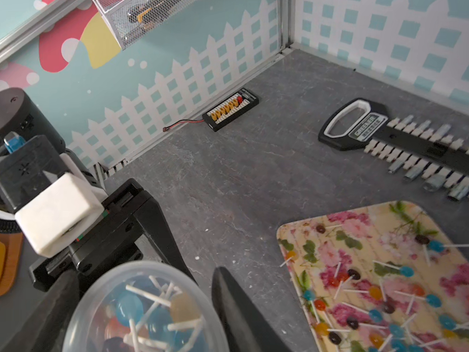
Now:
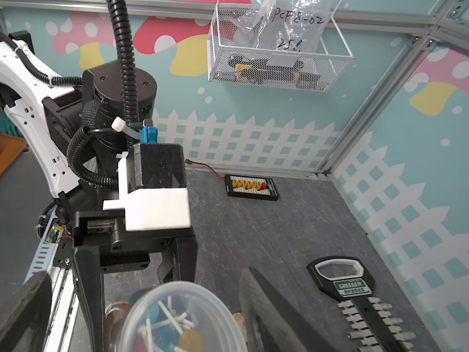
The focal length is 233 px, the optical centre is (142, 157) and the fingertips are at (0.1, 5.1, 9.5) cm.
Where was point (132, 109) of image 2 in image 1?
out of view
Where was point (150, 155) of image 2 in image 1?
[8, 171]
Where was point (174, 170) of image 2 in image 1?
[43, 165]
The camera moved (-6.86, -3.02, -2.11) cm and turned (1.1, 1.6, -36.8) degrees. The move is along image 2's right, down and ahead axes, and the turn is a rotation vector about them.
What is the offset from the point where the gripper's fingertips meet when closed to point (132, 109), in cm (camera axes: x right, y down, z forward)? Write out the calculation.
In image 1: out of view, so can't triangulate
Depth by eye ≈ 15.6 cm
Right of the camera ≈ -0.7 cm
Down from the camera ≈ -3.0 cm
From the fingertips = (right, down, depth) − fingertips = (-0.7, -3.0, 15.6) − (0.1, 5.1, 9.5) = (-0.8, -8.1, 6.1) cm
Between the fingers? no
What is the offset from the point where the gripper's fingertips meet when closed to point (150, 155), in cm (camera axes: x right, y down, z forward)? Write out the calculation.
In image 1: (8, 171)
Lens distortion: small
With the camera's turn undone = (8, 171) rotated by (-1.1, -1.6, 36.8) degrees = (17, 89)
Parallax in x = 17 − 150 = -133 px
Pixels from centre = 17 − 142 = -125 px
Depth = (focal length × move right − pixels from centre × move ahead) / parallax = (233 × (-6.86) − (-125) × (-2.11)) / (-133) = (-1598.38 − 263.75) / (-133) = -1862.13 / (-133) = 14.0 cm
Right of the camera = (x − centre x) × depth / focal length = (150 − 142) × 14.0 / 233 = 0.5 cm
Down from the camera = (y − centre y) × depth / focal length = (155 − 157) × 14.0 / 233 = -0.1 cm
From the fingertips = (right, down, depth) − fingertips = (0.5, -0.1, 14.0) − (0.1, 5.1, 9.5) = (0.4, -5.2, 4.5) cm
Between the fingers? no
